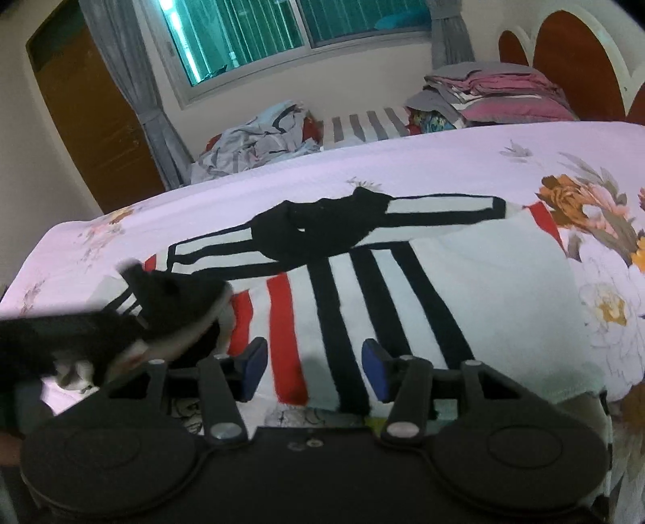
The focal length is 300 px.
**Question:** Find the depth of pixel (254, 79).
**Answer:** The depth is 1.45 metres.

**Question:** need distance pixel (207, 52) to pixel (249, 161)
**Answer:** roughly 1.02 metres

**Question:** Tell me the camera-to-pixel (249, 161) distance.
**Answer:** Around 1.18 metres.

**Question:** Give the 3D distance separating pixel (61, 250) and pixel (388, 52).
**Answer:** Close to 1.73 metres.

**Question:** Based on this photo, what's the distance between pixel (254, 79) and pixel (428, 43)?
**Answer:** About 1.03 metres apart.

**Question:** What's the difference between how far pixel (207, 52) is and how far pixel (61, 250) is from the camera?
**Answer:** 0.87 metres behind.

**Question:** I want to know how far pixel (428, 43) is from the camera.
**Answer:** The camera is 1.24 metres from pixel (428, 43).

